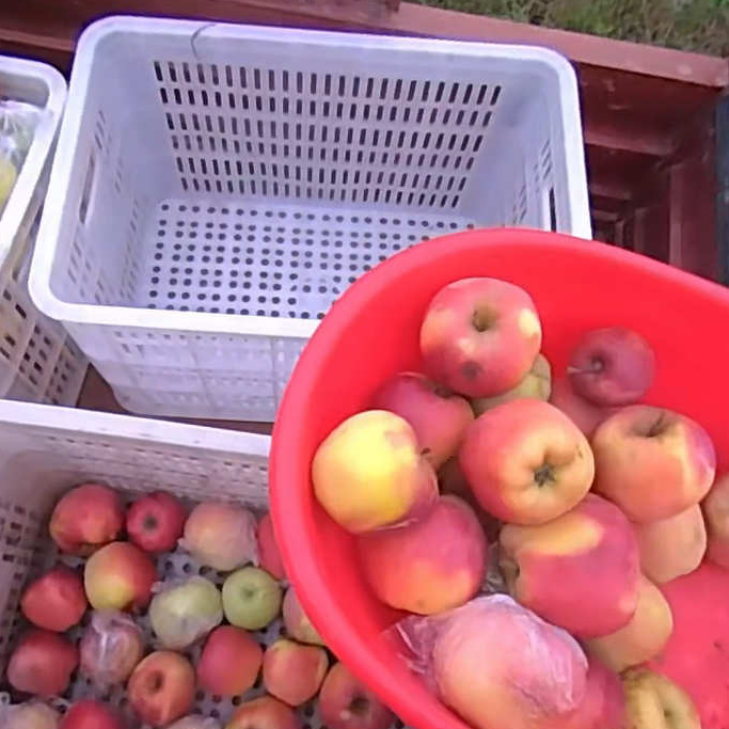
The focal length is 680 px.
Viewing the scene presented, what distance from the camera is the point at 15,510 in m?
0.691

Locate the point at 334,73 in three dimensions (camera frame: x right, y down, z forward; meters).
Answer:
(-0.034, -0.321, 0.768)

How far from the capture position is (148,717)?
2.249 feet

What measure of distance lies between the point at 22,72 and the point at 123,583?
537 millimetres

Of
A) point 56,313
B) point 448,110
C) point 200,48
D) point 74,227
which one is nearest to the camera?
point 56,313

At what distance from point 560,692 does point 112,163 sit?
0.696 metres

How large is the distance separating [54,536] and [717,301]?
0.684 meters

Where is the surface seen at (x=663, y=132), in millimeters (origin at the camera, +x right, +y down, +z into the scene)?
(371, -288, 891)

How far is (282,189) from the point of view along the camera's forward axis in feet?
3.139

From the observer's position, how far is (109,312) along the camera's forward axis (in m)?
0.624

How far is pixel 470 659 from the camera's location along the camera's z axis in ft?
1.281

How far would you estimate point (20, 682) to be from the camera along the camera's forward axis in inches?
26.60

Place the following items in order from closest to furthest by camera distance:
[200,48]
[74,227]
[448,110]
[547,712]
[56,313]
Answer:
[547,712] < [56,313] < [74,227] < [200,48] < [448,110]

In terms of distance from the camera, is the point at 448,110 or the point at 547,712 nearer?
the point at 547,712

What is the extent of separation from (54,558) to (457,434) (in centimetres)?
58.1

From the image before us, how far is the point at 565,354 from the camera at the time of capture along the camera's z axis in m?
0.504

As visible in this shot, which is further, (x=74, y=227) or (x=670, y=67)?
(x=670, y=67)

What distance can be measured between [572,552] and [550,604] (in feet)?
0.114

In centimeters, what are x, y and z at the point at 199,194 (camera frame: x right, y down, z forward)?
(-23.8, -24.2, 97.7)

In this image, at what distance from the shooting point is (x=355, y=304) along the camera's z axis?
417mm

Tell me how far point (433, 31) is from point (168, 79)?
0.300 m

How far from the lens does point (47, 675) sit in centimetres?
69.7

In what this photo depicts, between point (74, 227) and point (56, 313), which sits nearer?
point (56, 313)
